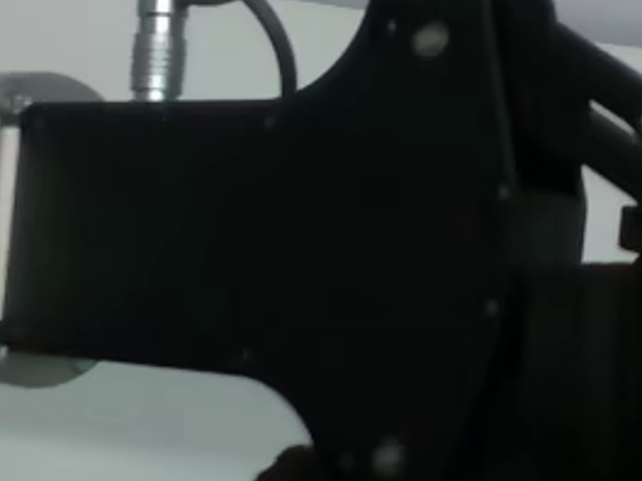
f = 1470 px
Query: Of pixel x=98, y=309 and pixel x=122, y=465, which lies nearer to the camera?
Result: pixel x=98, y=309
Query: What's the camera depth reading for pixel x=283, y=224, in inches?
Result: 8.0
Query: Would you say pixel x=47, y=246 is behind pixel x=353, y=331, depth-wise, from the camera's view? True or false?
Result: True
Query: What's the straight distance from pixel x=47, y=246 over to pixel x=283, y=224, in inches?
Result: 1.7
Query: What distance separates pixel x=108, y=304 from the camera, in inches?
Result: 8.6
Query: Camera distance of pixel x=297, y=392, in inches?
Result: 7.9
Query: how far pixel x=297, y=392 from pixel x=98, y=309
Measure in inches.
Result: 1.5
